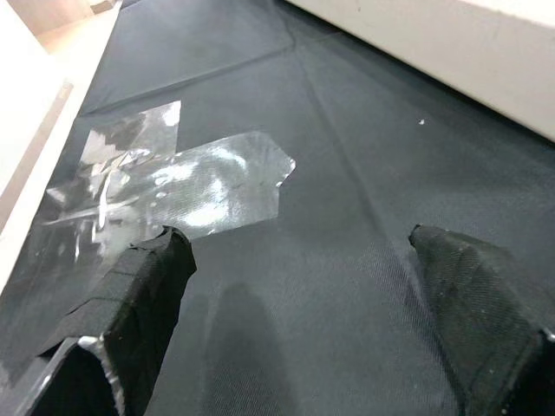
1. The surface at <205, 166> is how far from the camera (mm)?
~173 millimeters
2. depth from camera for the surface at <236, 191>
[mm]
~157 millimeters
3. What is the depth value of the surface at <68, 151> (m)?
~0.219 meters
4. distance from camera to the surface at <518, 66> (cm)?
~12.9 centimeters
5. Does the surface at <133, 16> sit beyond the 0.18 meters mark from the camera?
yes
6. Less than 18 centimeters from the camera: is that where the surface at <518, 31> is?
yes
